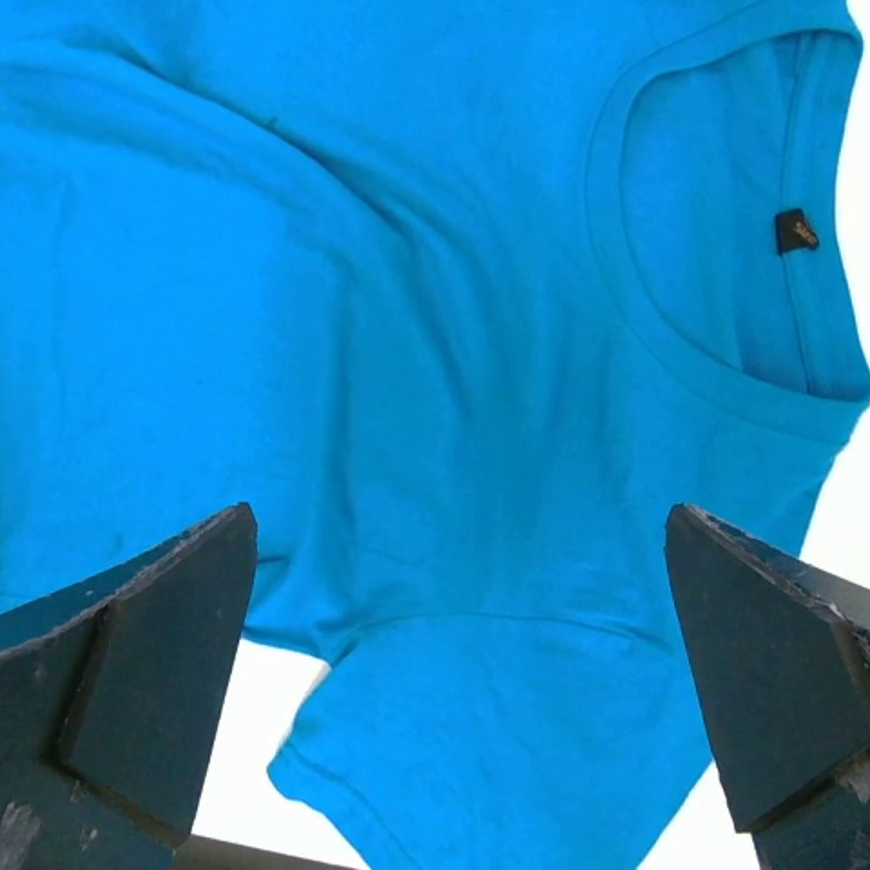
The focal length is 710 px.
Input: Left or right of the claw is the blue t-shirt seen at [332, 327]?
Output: left
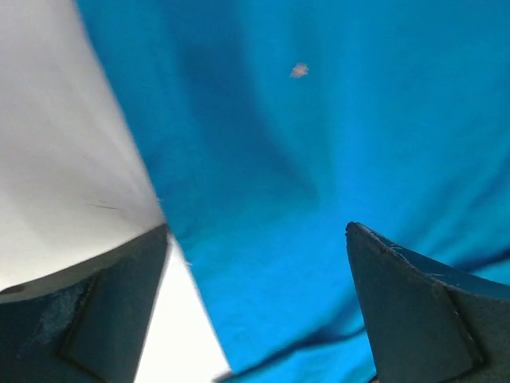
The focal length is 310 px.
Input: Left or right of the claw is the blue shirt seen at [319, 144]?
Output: right
